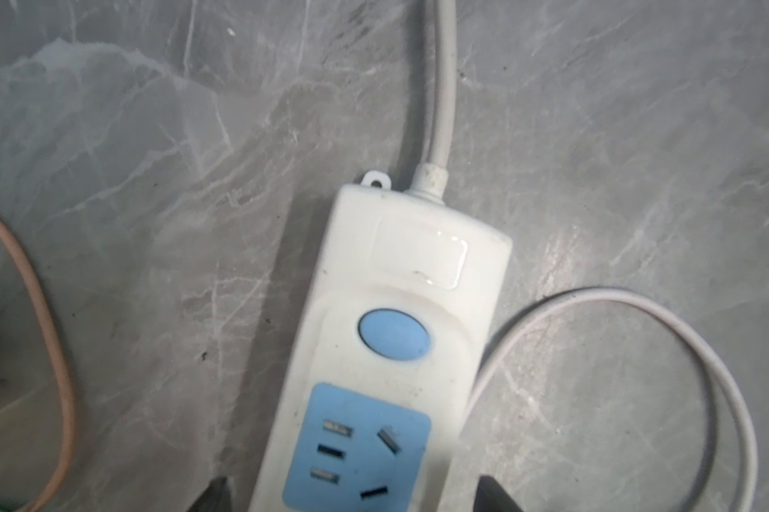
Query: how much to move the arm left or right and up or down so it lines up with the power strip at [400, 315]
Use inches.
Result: Right 0.5 inches; up 1.4 inches
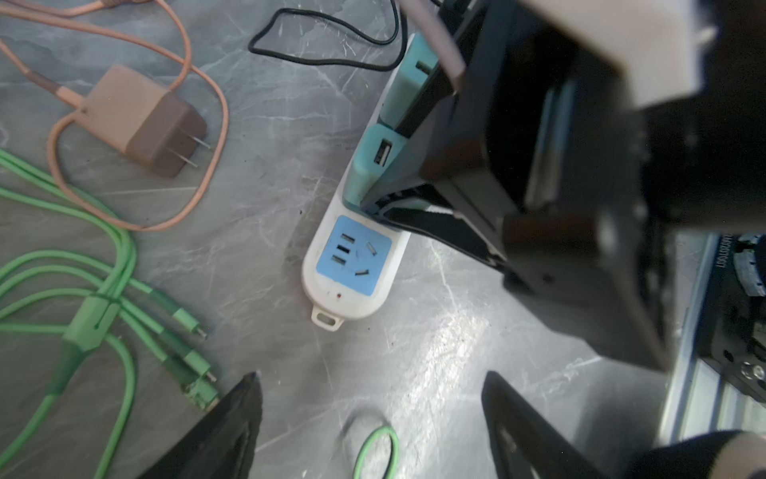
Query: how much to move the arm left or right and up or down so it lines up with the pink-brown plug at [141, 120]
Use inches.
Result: Left 4.9 inches; up 2.9 inches
